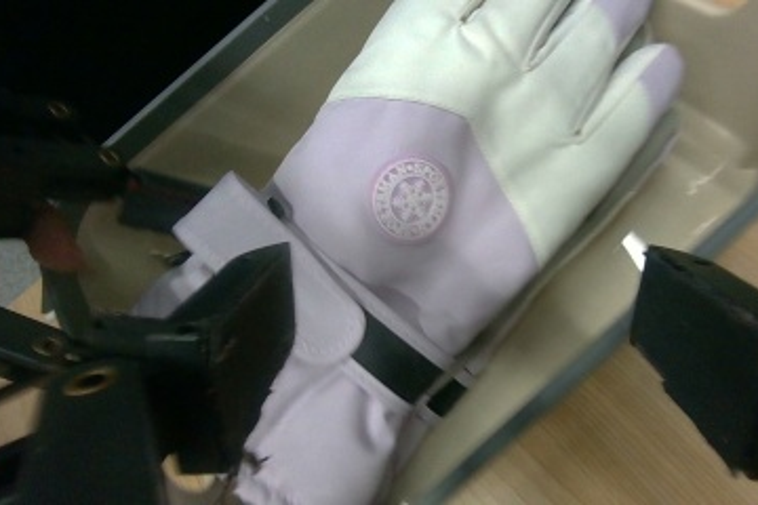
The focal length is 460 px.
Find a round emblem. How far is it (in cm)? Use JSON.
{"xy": [411, 192], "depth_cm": 16.1}
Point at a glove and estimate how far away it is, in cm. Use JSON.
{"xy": [453, 163], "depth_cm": 16.5}
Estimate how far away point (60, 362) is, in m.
0.115
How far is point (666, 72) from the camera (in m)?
0.165
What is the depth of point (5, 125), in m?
0.140
